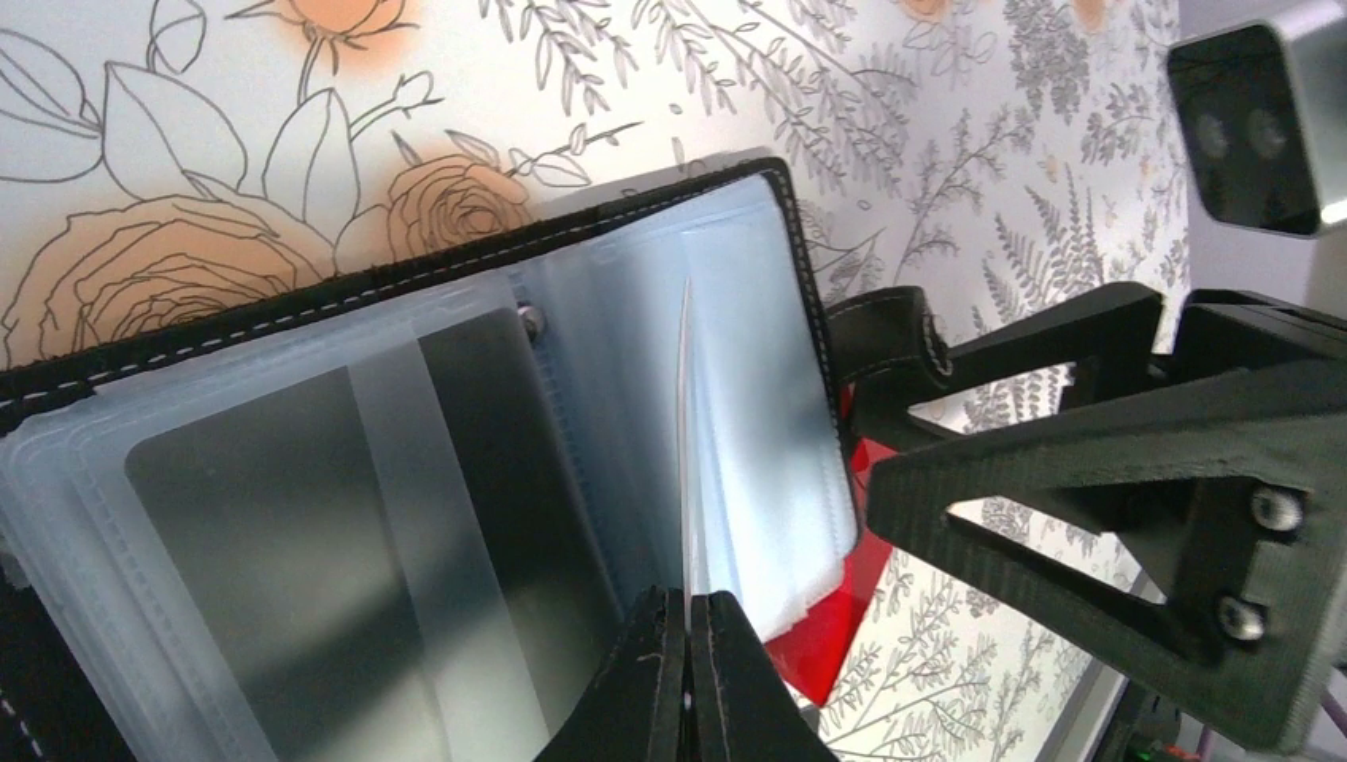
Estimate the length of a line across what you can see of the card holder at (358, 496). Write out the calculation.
Physical size: about 13.7 cm
Edges: (58, 624), (833, 406)
Apparent size = sqrt((833 - 58)^2 + (624 - 406)^2) = 805 px
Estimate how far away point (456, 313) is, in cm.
10.4
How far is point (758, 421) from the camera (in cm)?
14.6
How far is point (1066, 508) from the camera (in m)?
0.181
